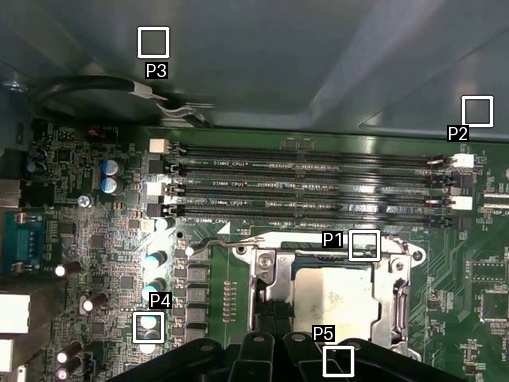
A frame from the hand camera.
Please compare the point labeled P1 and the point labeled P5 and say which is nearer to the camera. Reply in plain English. The point labeled P5, it seems.
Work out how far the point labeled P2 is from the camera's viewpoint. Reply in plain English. The point labeled P2 sits about 12.7 centimetres away.
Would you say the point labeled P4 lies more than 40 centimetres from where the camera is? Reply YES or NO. NO
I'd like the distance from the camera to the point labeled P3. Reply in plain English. Somewhere near 9.0 centimetres.
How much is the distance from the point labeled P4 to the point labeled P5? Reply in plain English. roughly 10.4 centimetres
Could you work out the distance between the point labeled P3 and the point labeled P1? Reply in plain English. It's about 13.7 centimetres.
